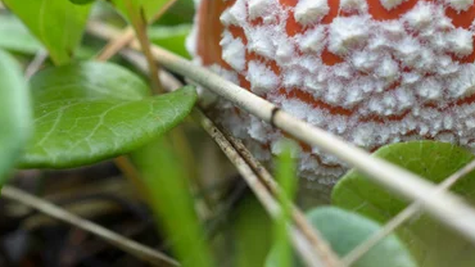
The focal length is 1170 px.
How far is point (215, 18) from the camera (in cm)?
17.8
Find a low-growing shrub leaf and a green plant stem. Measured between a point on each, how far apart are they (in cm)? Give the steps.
Low-growing shrub leaf: at (96, 114), depth ≈ 16.0 cm
Green plant stem: at (148, 53), depth ≈ 17.9 cm
Difference across the image ≈ 0.8 cm
Depth difference = 17.9 - 16.0 = 1.9 cm
Total distance = √(difference across the image² + depth difference²) = √(0.8² + 1.9²) = 2.1 cm
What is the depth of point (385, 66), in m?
0.160
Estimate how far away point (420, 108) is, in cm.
16.3
